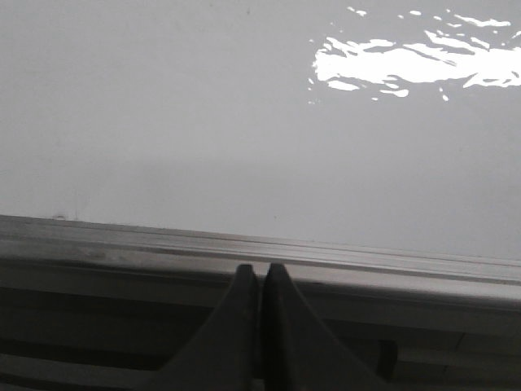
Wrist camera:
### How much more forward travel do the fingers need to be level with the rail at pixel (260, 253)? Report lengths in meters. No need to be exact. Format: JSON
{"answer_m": 0.06}

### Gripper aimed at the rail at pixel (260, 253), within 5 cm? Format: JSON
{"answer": true}

